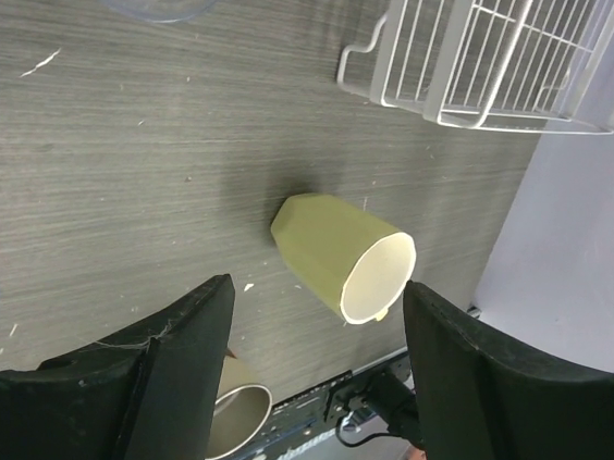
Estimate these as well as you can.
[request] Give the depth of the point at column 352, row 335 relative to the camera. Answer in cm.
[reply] approx. 56.8 centimeters
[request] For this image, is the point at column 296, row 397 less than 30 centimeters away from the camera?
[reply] no
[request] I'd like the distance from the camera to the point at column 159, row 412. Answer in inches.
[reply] approx. 3.3 inches
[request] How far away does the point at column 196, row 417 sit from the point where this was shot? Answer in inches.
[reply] approx. 4.3 inches
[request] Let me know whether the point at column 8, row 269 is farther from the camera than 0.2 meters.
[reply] yes
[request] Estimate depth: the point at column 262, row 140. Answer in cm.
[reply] approx. 34.4 centimeters
